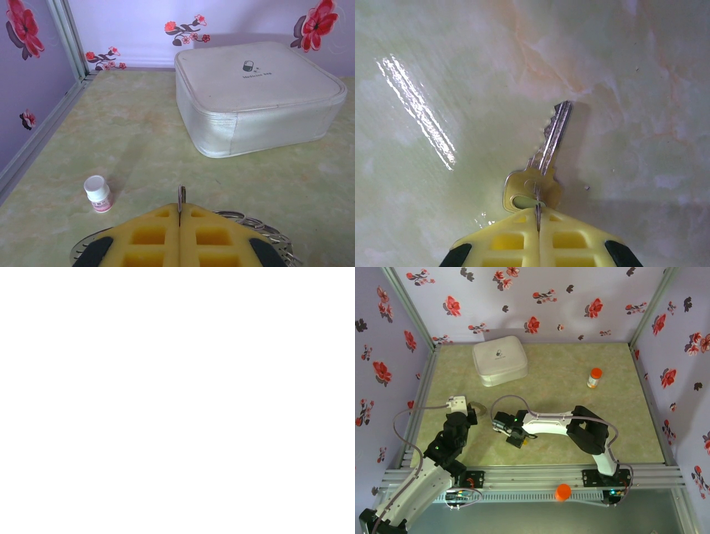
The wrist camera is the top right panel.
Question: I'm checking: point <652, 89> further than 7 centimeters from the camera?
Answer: Yes

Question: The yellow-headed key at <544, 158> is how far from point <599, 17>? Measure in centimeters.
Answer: That's roughly 5.9 centimeters.

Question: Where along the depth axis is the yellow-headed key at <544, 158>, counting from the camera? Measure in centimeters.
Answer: Looks like 9.2 centimeters.

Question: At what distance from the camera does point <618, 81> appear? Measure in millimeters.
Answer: I'd estimate 87 millimeters.

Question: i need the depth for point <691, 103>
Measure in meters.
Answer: About 0.093 meters.

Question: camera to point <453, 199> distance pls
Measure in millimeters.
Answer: Roughly 92 millimeters.

